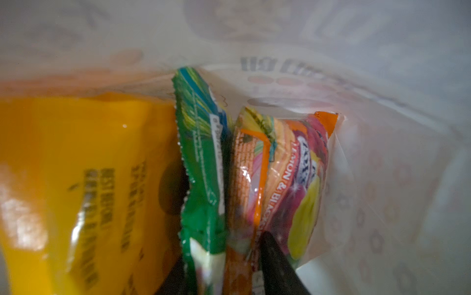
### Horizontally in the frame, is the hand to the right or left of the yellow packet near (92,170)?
Right.

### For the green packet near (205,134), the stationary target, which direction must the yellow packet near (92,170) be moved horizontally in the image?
Right.

